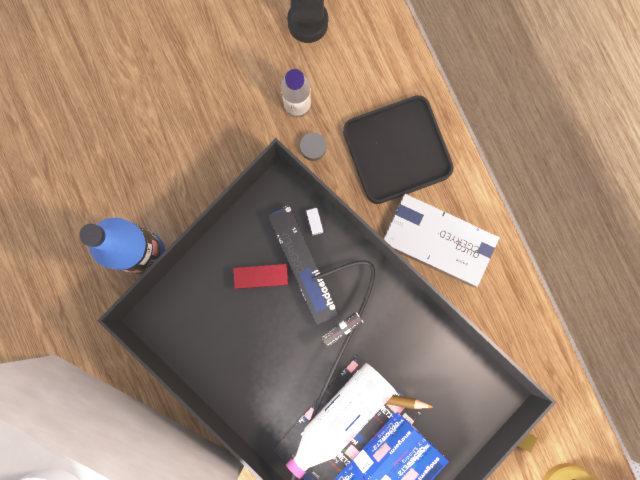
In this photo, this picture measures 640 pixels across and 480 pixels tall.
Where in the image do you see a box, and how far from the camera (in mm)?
(302,265), 1255 mm

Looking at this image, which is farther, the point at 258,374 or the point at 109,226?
the point at 258,374

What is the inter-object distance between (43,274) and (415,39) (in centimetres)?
76.8

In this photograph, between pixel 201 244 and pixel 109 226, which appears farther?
pixel 201 244

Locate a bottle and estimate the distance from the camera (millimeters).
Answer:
[122,245], 1076 millimeters

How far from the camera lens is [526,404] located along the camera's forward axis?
4.095 feet

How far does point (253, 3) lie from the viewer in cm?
133.9

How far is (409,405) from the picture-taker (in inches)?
47.79

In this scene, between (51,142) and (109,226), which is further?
(51,142)

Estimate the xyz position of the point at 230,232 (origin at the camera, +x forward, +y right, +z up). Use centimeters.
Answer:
(129.7, -15.4, 1.3)

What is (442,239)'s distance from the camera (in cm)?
126.3

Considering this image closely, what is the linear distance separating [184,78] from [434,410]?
2.362 ft

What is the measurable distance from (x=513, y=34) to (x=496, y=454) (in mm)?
896

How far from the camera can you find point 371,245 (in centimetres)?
129.5

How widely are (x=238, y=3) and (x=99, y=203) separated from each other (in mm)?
431

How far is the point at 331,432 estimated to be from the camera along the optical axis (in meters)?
1.12

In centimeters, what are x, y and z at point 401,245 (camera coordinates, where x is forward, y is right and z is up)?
(126.2, 13.7, -0.9)

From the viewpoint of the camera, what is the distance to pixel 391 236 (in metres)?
1.26

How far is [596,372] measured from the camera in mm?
2055
